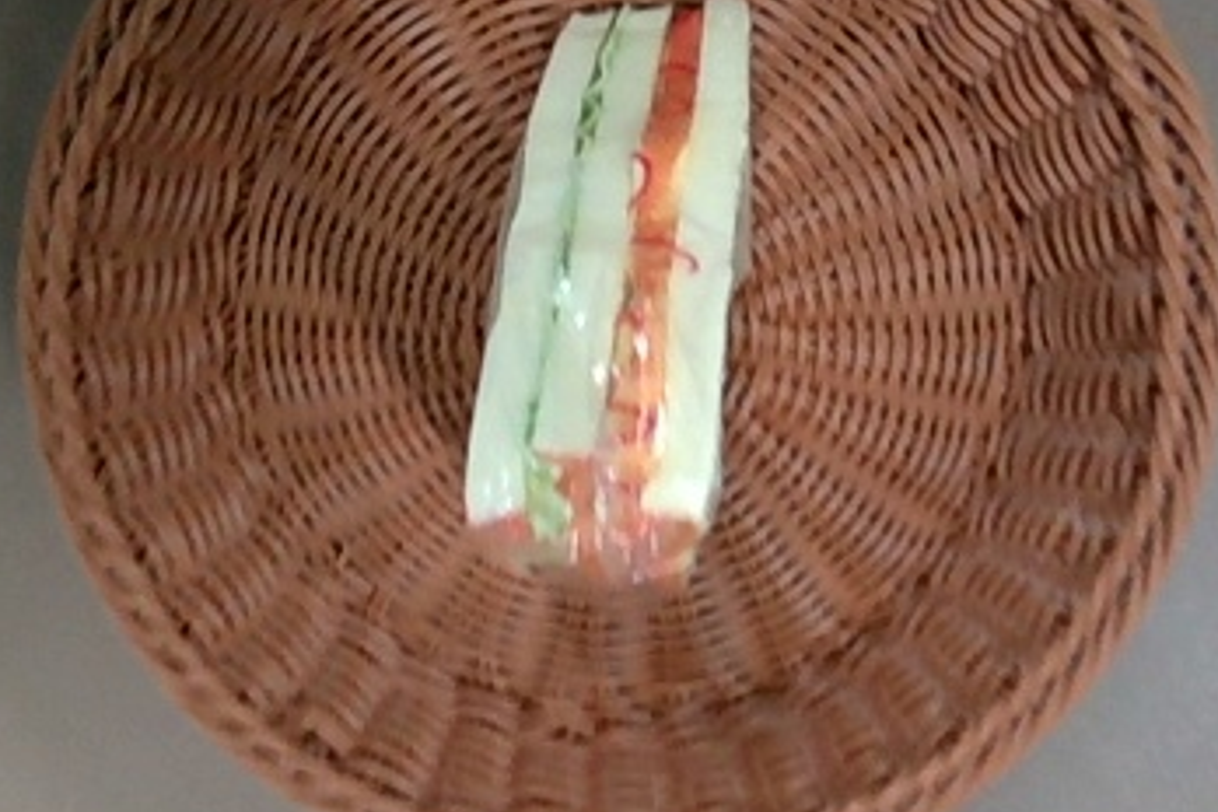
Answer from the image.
Is the breadth of the sandwich at (617, 295) smaller than 11 cm? (yes/no)
Answer:
Yes.
Roughly how far is the sandwich at (617, 295) from the basket at (243, 47) in the actual scene? Report lengths in cm. Just the number.
Answer:
12.9
Is it the basket at (243, 47) or the sandwich at (617, 295) that's farther from the camera?
Answer:
basket
